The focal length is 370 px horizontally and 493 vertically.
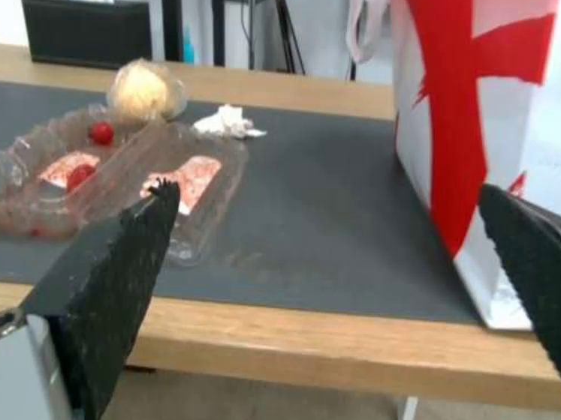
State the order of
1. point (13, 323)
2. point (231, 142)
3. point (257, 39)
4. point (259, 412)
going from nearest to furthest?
1. point (13, 323)
2. point (231, 142)
3. point (259, 412)
4. point (257, 39)

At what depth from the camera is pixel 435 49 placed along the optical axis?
0.273m

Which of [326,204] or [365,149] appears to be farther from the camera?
[365,149]

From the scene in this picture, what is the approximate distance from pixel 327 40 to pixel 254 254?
277.4cm

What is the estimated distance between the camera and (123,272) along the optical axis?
0.106m

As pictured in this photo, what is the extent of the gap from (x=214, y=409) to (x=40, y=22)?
3.021ft

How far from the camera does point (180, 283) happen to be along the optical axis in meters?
0.293

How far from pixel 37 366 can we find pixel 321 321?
216 millimetres

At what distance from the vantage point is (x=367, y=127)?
1.909ft

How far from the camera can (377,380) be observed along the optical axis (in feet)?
0.864

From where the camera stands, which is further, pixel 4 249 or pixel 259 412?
pixel 259 412

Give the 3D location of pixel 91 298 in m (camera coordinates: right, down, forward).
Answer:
(-0.046, 0.016, 0.091)

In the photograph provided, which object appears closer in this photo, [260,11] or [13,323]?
[13,323]

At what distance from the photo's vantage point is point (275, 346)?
259mm

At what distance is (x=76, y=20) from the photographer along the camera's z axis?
0.726 m

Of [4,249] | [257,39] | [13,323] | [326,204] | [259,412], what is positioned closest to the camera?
[13,323]

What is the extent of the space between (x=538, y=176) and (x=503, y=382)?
114 mm

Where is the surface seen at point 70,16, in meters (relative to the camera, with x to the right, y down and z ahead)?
(-0.410, -0.285, 0.725)

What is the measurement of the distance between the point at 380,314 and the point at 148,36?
758mm

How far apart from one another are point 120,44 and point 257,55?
1476 millimetres

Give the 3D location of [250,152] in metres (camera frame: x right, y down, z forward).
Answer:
(-0.039, -0.057, 0.480)

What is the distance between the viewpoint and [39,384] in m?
0.074

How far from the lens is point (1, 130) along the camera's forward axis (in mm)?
488
